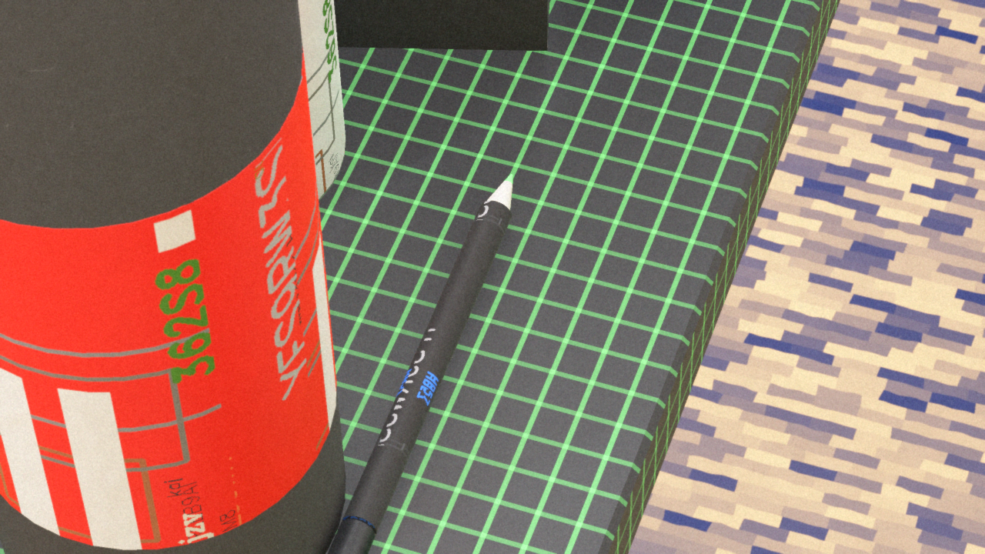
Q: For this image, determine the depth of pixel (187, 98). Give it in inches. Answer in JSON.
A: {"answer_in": 21.5}
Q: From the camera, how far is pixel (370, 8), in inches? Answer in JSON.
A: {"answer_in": 31.3}
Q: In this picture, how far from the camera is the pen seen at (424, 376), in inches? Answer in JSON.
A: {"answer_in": 28.4}
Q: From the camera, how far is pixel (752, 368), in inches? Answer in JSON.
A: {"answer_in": 75.1}
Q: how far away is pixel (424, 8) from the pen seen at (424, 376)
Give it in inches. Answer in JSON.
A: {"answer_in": 4.9}
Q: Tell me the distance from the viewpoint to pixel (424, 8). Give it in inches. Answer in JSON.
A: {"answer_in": 31.3}
